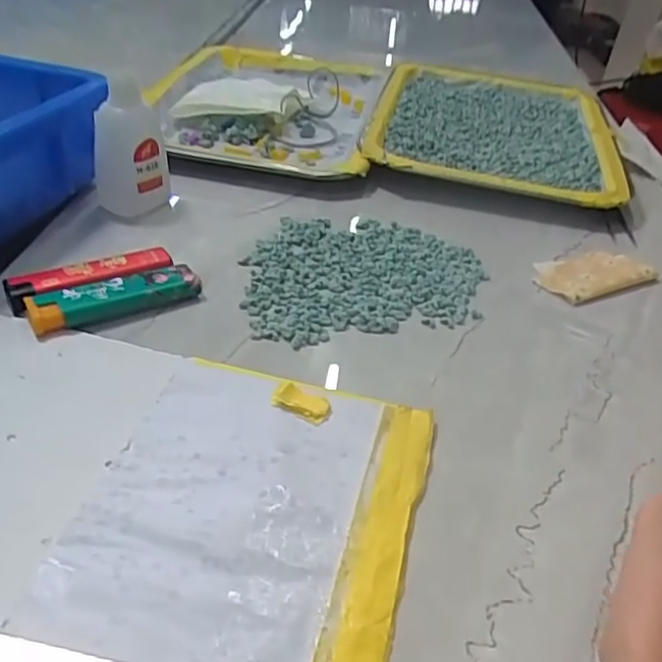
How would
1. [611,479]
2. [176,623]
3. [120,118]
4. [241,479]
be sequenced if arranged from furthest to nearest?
[120,118] > [611,479] > [241,479] > [176,623]

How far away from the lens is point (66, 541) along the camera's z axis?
8.18 inches

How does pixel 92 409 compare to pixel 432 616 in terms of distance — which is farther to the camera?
pixel 92 409

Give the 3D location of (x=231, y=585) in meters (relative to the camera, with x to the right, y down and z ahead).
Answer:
(-0.031, 0.079, 0.202)

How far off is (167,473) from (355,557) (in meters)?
0.07

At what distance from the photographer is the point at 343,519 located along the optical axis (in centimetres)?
22.5

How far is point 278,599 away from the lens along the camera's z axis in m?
0.20

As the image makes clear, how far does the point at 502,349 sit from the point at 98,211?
24.9 cm

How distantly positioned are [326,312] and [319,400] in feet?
0.23

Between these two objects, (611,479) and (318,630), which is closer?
(318,630)

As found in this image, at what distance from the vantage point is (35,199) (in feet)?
1.17

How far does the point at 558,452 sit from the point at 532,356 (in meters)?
0.06

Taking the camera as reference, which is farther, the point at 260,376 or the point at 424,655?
the point at 260,376

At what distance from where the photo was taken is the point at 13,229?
0.34 m

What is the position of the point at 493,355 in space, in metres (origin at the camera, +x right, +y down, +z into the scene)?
(0.079, 0.012, 0.314)

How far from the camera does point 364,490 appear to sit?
0.766 ft

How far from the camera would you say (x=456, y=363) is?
12.12 inches

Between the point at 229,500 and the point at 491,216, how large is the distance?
0.939ft

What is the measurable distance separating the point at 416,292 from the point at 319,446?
4.97 inches

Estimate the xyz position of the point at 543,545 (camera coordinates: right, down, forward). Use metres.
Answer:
(0.075, 0.076, 0.229)

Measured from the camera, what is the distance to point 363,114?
0.58 meters

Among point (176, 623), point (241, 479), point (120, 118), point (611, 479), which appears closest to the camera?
point (176, 623)

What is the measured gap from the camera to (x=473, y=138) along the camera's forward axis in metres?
0.54
